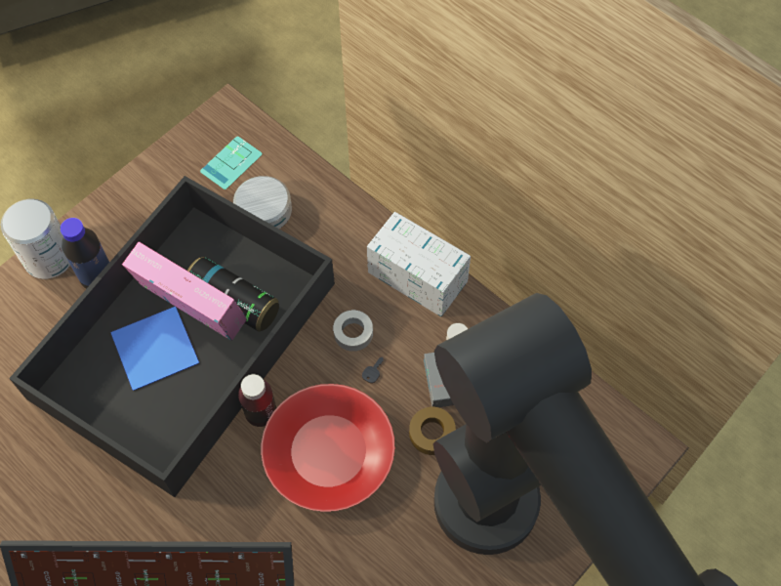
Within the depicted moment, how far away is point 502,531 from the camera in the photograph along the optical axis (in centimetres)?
136.2

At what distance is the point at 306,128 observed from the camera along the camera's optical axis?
282.0cm

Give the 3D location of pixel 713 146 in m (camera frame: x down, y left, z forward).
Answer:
(-0.193, -0.426, 1.415)

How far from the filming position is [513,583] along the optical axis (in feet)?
4.484

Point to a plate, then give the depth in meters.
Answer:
(327,447), 1.447 meters

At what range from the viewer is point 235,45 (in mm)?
2949

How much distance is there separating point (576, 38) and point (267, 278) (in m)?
0.554

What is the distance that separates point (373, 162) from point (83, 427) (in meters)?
1.000

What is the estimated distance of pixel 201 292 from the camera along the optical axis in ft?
4.661

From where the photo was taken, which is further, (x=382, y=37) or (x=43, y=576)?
(x=382, y=37)

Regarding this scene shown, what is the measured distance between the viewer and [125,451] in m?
1.371

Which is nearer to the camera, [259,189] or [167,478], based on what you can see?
[167,478]

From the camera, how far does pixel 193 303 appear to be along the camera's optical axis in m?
1.417

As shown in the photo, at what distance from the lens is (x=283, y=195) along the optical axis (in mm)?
1596

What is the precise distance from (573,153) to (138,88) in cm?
159.1

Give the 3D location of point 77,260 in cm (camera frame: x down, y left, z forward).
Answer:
(-4.5, 43.3, 148.2)

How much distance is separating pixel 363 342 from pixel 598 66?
1.640 ft

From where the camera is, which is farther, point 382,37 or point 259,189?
point 382,37
